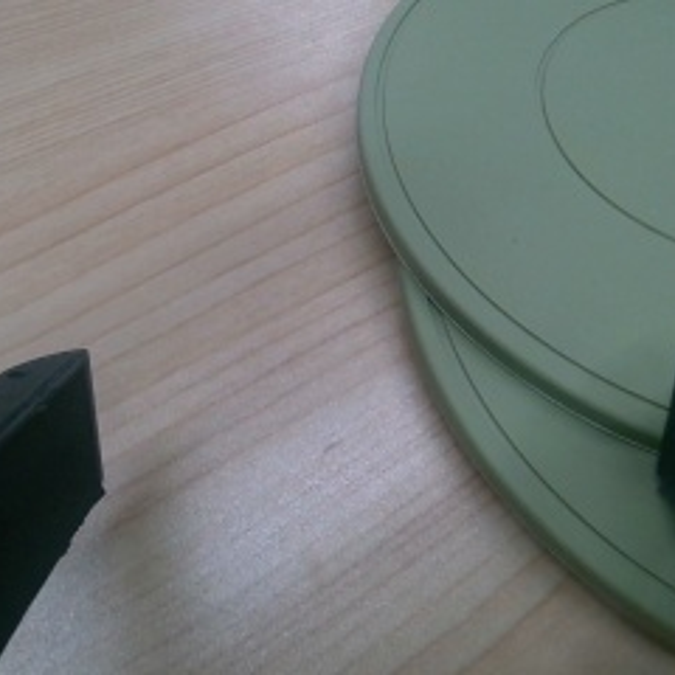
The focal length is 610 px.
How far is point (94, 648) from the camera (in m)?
0.099
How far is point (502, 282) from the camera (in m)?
0.118
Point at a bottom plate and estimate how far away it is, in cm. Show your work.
Location: (572, 471)
Edges: (547, 544), (645, 447)
Apparent span = sqrt((645 - 547)^2 + (544 - 447)^2) = 138 px
True span: about 2.2 cm
Distance = focal length * true span / apparent span = 610 * 2.2 / 138 = 9.7 cm
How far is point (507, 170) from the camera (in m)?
0.122
